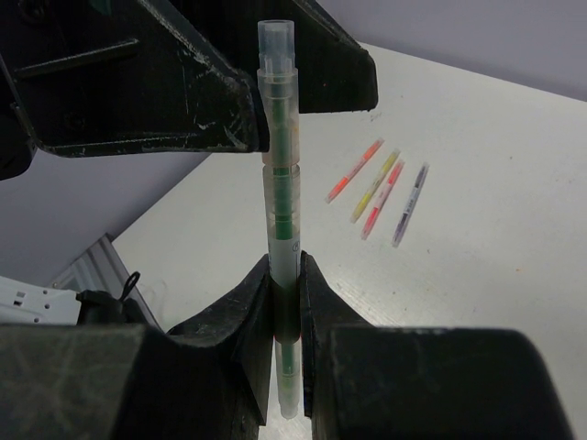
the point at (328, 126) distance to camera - 700 millimeters.
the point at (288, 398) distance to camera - 136 millimeters.
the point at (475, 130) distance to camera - 578 millimeters.
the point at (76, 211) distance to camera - 688 millimeters.
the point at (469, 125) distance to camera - 589 millimeters.
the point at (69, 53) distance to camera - 104 millimeters.
